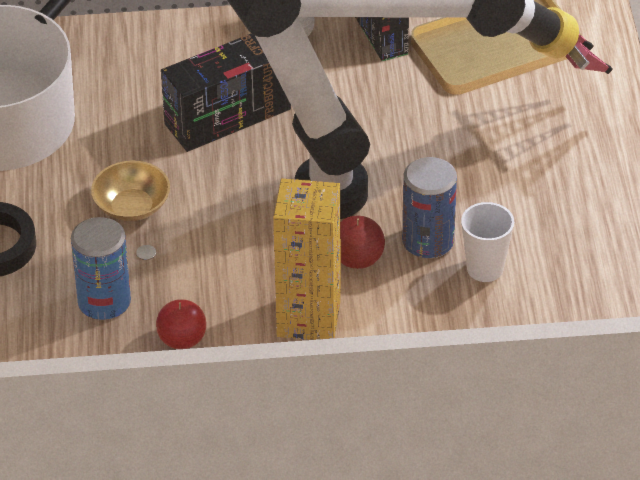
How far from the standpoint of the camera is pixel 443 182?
327.2 centimetres

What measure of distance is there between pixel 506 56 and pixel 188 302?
64.6 centimetres

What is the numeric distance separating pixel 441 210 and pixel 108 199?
44.2 centimetres

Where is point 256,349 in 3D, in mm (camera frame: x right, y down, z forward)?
(-63, 109, 2639)

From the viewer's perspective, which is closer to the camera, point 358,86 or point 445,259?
point 445,259

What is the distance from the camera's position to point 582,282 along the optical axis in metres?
3.321

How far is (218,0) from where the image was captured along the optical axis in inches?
161.82

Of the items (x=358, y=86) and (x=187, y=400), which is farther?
(x=358, y=86)

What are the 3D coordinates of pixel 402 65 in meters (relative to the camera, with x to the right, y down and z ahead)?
(0.112, -0.236, 3.600)

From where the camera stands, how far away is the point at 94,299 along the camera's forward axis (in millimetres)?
3253

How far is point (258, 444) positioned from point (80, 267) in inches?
22.55

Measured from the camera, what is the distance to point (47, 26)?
351.0 centimetres

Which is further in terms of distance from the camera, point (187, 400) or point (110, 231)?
point (110, 231)

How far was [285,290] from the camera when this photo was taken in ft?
10.492

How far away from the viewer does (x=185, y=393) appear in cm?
265.9

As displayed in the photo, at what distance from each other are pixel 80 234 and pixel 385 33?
0.584 metres

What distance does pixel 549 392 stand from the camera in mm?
2707
